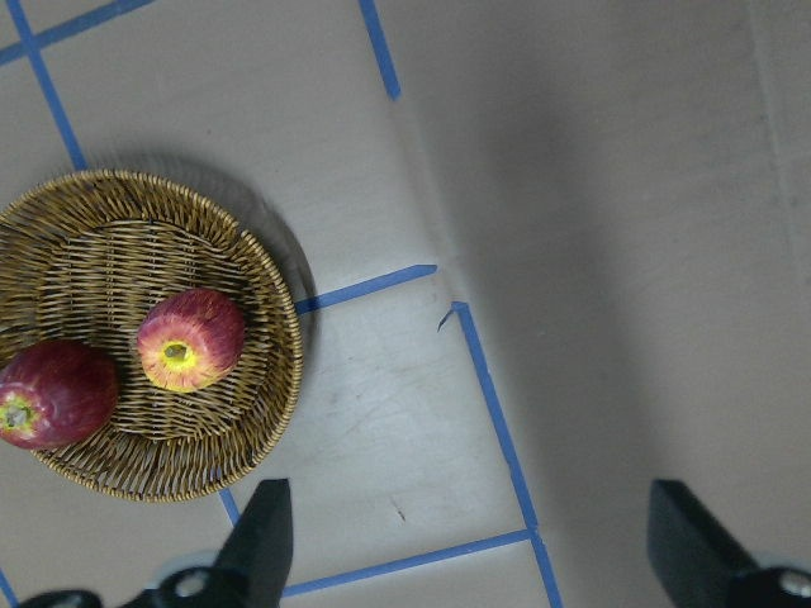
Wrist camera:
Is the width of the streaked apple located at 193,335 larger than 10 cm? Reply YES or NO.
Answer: NO
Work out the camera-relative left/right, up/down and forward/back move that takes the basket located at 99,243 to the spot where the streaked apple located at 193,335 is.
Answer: 9.1 cm to the right, 6.5 cm down, 5.6 cm back
